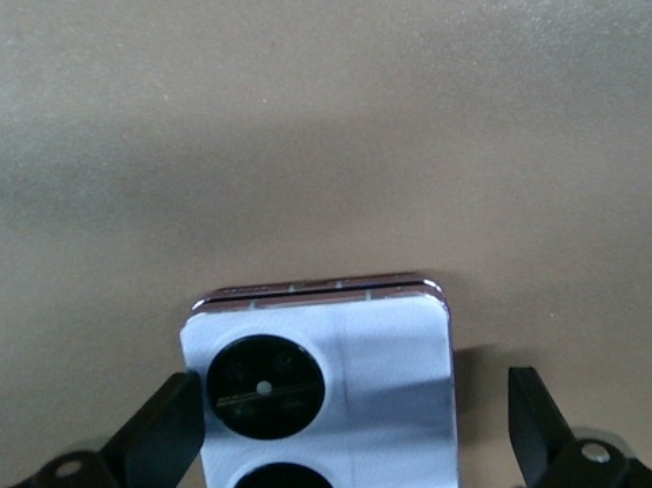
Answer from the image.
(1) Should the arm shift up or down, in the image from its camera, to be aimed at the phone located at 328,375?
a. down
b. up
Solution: b.
